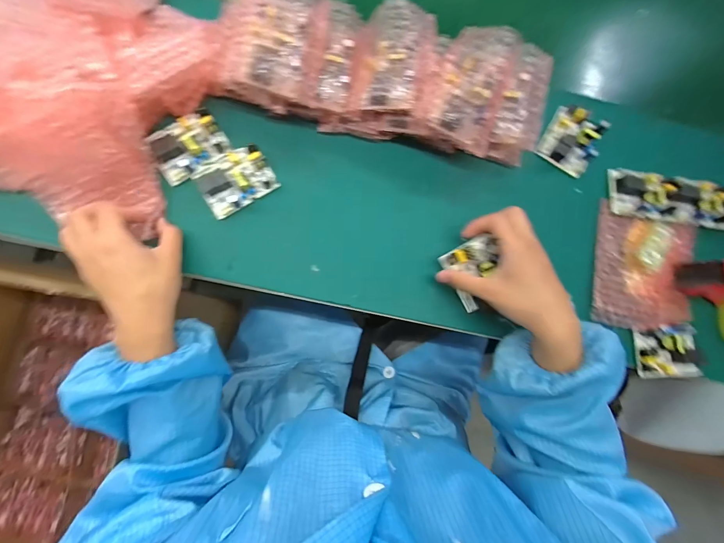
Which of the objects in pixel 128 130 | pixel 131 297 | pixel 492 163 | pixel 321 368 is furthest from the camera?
pixel 321 368

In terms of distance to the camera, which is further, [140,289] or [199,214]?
[199,214]

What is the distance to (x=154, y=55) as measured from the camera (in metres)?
0.320

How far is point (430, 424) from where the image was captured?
475mm

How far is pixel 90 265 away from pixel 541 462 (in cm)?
51.3

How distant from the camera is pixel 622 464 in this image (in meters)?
0.322

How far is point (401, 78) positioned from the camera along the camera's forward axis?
1.111ft

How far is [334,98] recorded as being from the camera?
0.357 meters

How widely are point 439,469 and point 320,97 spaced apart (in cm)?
42.0

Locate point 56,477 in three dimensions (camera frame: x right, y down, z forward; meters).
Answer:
(-0.556, 0.374, 0.565)

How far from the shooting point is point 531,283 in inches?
11.60

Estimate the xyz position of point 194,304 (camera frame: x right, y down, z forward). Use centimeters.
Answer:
(-27.6, 5.4, 51.0)

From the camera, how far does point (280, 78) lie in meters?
0.330

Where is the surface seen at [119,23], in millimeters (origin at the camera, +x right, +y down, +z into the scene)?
(-272, -277, 347)

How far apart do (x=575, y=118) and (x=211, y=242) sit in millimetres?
496

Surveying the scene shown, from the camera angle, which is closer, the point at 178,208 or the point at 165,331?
the point at 165,331

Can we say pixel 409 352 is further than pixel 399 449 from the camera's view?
Yes

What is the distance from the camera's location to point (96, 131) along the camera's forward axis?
12.38 inches

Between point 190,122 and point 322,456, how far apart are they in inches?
15.55

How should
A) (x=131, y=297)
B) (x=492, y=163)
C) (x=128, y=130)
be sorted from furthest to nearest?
(x=492, y=163)
(x=128, y=130)
(x=131, y=297)

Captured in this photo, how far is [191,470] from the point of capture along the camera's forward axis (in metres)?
0.317

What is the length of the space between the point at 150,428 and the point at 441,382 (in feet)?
1.430

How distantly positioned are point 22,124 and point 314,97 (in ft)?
0.913
